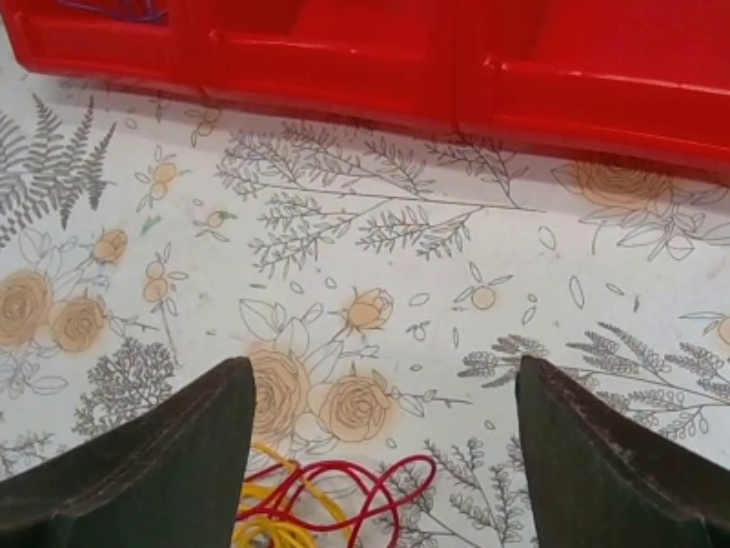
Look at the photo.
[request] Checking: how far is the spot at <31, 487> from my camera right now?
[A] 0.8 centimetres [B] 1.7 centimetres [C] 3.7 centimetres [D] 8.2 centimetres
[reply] D
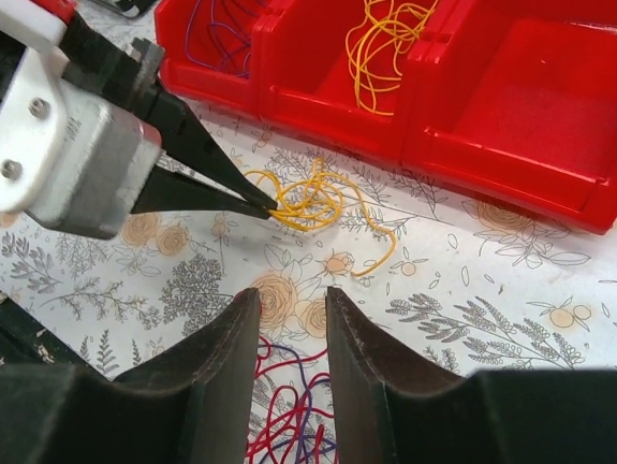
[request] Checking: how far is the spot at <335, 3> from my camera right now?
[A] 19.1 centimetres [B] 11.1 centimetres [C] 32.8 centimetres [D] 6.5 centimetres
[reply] C
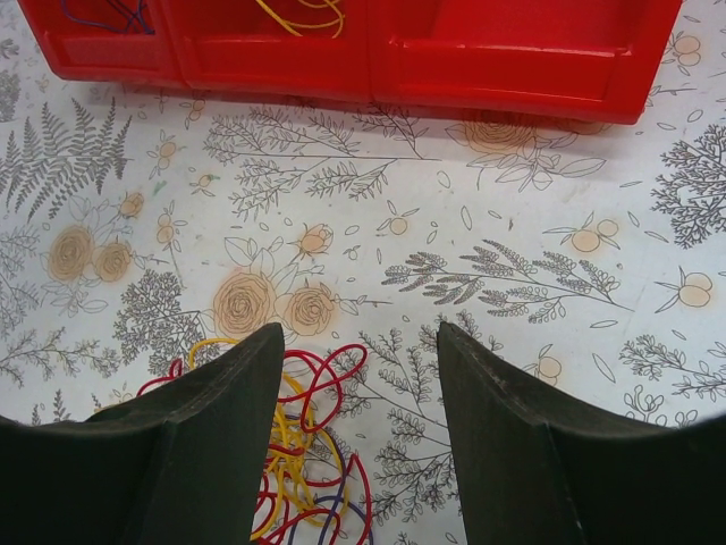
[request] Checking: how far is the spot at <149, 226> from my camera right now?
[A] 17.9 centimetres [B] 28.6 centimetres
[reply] B
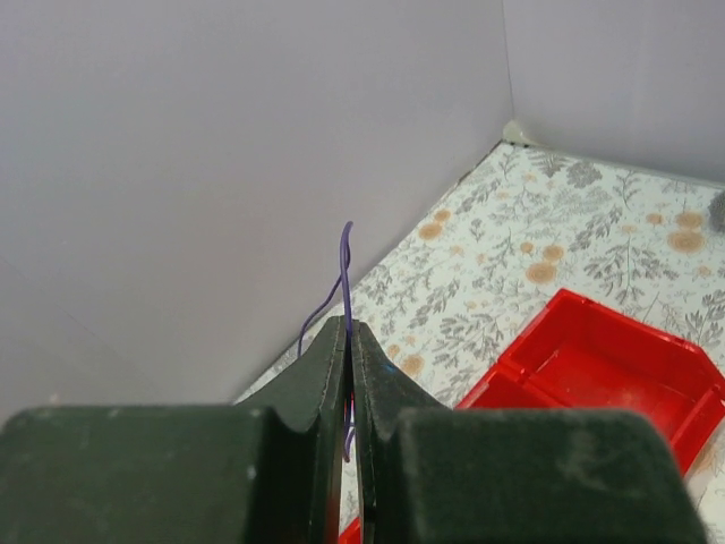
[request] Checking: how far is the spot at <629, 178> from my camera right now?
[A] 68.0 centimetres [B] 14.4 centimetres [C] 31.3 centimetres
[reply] A
